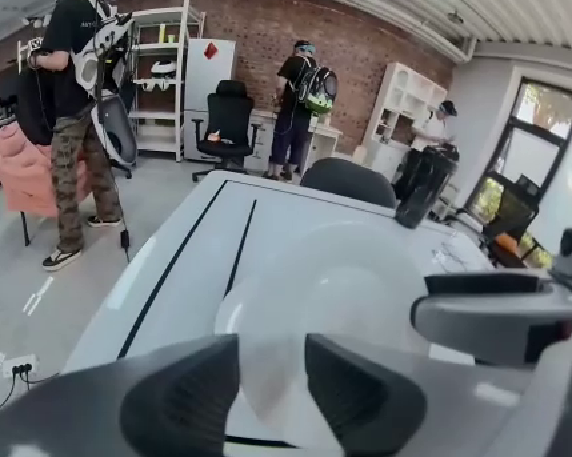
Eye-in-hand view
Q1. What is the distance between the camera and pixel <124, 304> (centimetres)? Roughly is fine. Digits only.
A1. 17

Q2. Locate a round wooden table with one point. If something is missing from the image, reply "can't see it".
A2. can't see it

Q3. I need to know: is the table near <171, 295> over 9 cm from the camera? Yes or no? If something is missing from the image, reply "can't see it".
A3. Yes.

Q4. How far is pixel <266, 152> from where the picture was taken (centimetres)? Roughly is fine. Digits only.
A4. 252

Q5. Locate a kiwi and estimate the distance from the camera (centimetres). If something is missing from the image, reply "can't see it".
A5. can't see it

